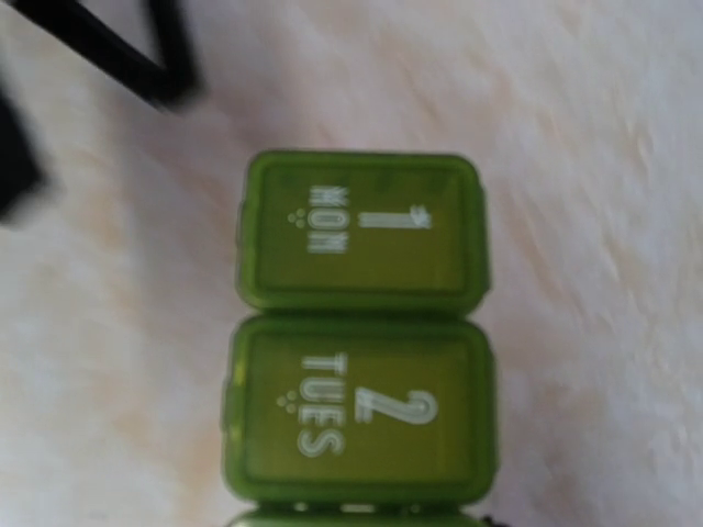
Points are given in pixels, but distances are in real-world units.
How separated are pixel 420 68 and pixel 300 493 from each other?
0.282 meters

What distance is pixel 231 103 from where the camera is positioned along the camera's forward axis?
0.275 metres

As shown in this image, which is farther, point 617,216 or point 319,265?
point 617,216

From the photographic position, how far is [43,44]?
0.273 metres

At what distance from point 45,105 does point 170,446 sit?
7.04 inches

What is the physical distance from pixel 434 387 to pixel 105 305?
17.3cm

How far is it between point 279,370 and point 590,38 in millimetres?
384

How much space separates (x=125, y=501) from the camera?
0.603 feet

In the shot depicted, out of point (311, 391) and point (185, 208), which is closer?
point (311, 391)

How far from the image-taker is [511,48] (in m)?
0.340

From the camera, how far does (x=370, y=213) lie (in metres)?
0.090

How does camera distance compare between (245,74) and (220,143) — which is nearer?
(220,143)

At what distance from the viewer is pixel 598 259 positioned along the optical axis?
27.4 centimetres

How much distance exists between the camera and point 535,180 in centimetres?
29.0

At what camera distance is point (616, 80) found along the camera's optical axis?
350 millimetres

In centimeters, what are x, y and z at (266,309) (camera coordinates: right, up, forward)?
(-1.3, -0.7, 8.8)

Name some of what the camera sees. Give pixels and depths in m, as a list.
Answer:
- containers [363,329]: 0.085 m

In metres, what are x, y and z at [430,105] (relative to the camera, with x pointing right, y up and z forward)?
(0.046, 0.087, 0.300)
